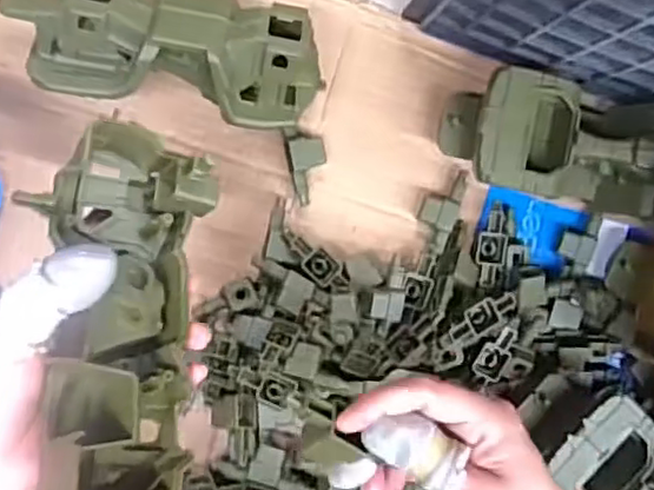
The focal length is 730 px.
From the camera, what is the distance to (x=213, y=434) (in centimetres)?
50.2

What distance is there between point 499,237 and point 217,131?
21.1 cm

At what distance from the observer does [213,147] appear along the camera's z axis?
50.0 centimetres

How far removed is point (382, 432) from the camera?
31.0 centimetres

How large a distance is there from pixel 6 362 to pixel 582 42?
14.35 inches

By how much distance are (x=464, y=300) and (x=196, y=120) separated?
0.23 m

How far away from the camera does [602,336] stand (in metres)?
0.52

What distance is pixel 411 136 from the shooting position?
527 millimetres

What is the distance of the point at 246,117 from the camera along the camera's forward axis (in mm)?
461

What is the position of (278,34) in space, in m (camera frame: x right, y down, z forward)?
(-0.029, -0.126, 0.441)

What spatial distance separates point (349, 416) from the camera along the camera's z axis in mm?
316

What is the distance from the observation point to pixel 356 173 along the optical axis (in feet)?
1.71

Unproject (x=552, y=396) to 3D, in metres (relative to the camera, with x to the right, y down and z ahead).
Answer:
(0.149, 0.100, 0.483)

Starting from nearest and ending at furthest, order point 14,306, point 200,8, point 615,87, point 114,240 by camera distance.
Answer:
point 14,306 → point 114,240 → point 200,8 → point 615,87

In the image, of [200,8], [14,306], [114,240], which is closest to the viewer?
[14,306]

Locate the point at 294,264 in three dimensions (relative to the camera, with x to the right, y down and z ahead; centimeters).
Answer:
(-2.2, 1.3, 49.2)

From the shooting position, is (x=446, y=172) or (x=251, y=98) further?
(x=446, y=172)

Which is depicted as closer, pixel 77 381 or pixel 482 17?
pixel 77 381

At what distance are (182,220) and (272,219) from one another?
0.15 meters

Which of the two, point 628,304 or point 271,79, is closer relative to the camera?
point 271,79

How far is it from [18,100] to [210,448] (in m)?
0.27

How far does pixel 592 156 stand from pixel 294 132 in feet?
0.66

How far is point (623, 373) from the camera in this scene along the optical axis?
55.0 cm
